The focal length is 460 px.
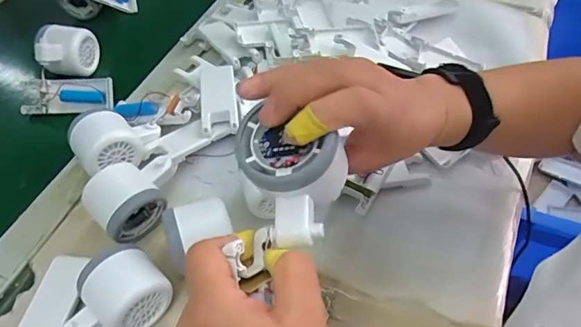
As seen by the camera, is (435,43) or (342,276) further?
(435,43)

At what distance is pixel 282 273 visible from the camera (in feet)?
0.765

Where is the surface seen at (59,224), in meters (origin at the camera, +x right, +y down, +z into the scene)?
(-0.222, 0.059, 0.443)

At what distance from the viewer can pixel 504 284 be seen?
1.354 ft

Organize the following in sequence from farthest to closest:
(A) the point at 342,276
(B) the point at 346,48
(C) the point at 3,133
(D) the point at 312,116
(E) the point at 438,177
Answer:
1. (C) the point at 3,133
2. (B) the point at 346,48
3. (E) the point at 438,177
4. (A) the point at 342,276
5. (D) the point at 312,116

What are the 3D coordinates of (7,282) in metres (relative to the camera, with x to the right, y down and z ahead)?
(-0.250, 0.105, 0.407)

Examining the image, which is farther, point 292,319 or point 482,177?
point 482,177

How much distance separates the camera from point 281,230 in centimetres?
25.7

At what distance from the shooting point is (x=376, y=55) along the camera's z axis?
530 millimetres

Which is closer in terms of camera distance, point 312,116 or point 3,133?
point 312,116

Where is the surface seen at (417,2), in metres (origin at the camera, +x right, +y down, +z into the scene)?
(0.180, -0.228, 0.650)

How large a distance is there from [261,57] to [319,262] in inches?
10.50

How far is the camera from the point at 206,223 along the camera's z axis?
1.228ft

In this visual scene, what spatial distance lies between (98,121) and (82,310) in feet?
0.589

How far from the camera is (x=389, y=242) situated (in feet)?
1.407

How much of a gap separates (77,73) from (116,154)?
175 mm

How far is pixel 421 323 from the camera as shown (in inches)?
15.34

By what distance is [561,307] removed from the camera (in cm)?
26.1

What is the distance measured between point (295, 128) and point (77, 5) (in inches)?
20.49

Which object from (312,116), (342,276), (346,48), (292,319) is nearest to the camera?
(292,319)

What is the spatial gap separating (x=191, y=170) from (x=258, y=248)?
0.779 feet

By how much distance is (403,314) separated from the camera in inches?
15.51

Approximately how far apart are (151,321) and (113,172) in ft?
0.444
